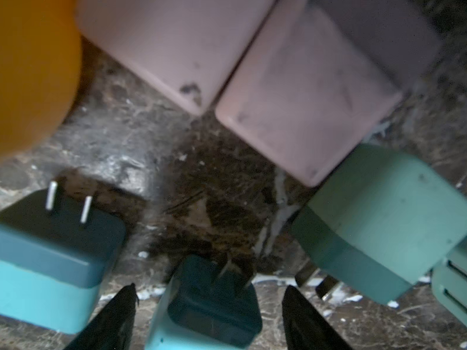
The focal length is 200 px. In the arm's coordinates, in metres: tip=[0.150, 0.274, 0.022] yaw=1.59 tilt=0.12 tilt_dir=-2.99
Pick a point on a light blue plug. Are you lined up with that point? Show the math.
Light blue plug: at (203, 310)
Spot straight below the gripper: (208, 290)
Gap right in the picture ≈ -0.002 m
Gap up in the picture ≈ 0.003 m
Picture right, in the arm's axes = (cos(yaw), sin(yaw)) = (cos(1.59), sin(1.59)) = (-0.019, 1.000)
Picture up, in the arm's axes = (-sin(yaw), cos(yaw)) = (-1.000, -0.019)
Move = gap right × picture right + gap up × picture up = -0.002 × (-0.019, 1.000) + 0.003 × (-1.000, -0.019) = (-0.003, -0.002) m
Goal = tip + move = (0.150, 0.274) + (-0.003, -0.002) = (0.147, 0.272) m
Length of the move = √((-0.003)² + (-0.002)²) = 0.004 m
Lined up (within 0.02 m)? 0.004 < 0.02, so yes
